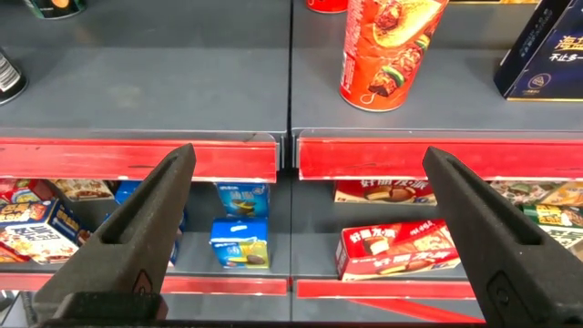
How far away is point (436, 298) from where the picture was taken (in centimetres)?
58.1

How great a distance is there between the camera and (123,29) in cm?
38.9

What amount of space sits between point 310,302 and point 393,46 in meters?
0.742

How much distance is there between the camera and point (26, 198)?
0.607m

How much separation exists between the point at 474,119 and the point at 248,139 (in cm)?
20.7

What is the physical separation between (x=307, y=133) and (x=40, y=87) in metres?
0.295

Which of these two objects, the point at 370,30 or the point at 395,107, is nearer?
the point at 370,30

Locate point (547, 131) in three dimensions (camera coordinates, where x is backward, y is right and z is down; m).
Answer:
(-0.259, 0.226, -0.028)

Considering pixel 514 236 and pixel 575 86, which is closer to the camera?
pixel 514 236

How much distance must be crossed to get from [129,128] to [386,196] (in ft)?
1.727

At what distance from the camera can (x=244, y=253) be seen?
1.748 ft

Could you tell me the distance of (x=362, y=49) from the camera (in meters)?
0.240

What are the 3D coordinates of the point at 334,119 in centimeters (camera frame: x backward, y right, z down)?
(-27.5, 4.1, -4.0)

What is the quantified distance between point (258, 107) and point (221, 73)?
7.0 cm

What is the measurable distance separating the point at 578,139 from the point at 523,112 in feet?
0.152

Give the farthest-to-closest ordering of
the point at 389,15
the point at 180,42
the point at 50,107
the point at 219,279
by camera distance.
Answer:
1. the point at 219,279
2. the point at 180,42
3. the point at 50,107
4. the point at 389,15

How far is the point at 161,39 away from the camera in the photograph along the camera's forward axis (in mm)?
370

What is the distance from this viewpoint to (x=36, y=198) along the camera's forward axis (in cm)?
62.0

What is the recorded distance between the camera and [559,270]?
0.230 feet

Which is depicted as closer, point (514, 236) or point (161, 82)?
point (514, 236)

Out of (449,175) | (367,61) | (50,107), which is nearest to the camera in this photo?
(449,175)

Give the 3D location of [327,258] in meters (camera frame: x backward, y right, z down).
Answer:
(-0.595, 0.075, 0.190)

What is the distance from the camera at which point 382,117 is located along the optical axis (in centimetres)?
27.5
